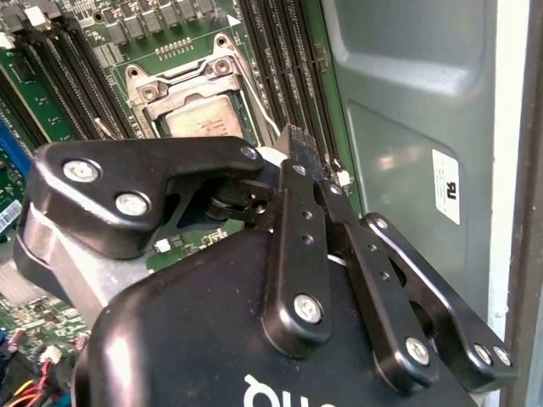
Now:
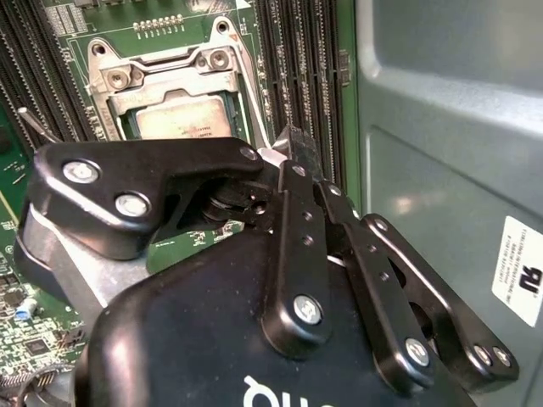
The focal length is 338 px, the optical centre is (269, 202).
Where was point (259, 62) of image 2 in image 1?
[253, 64]
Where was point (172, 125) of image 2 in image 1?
[193, 122]
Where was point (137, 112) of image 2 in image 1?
[166, 116]
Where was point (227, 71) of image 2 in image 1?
[229, 75]
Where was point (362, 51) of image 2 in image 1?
[333, 42]
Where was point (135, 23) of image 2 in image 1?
[156, 49]
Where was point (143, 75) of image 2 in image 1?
[167, 87]
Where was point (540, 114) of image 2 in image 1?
[434, 76]
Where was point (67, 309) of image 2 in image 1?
hidden
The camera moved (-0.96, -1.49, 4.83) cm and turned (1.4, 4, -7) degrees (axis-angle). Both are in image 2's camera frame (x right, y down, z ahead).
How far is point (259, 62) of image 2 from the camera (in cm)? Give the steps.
Match in image 1: (253, 64)
Lens distortion: small
Without the rotation = (253, 64) rotated by (-1.4, -4, 7) degrees = (246, 71)
Shift in x = 246 - 259 = -13 px
Pixels from centre = 246 - 269 = -23 px
Depth = (focal length · move right - pixels from centre · move ahead) / shift = (338 · (-0.96) - (-23) · 4.83) / (-13) = (-324.48 - (-111.09)) / (-13) = -213.39 / (-13) = 16.4 cm
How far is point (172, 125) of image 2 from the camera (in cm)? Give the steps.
Match in image 1: (193, 122)
Lens distortion: small
Without the rotation = (193, 122) rotated by (-1.4, -4, 7) degrees = (178, 119)
Shift in x = 178 - 172 = 6 px, too small to triangulate
Depth by eye ≈ 16.5 cm
